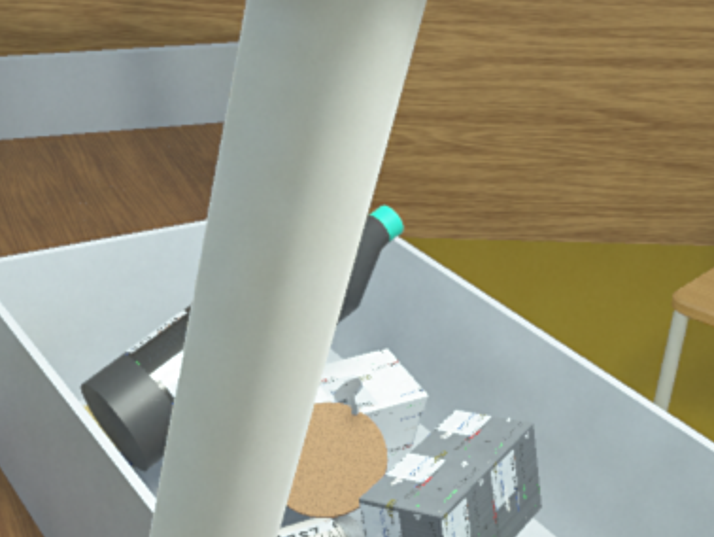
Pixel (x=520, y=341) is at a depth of 1.091 m.
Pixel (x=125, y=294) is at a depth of 1.206 m.
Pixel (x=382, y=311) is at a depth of 1.264 m.
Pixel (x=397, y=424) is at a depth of 1.117 m.
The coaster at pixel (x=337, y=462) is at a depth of 1.009 m.
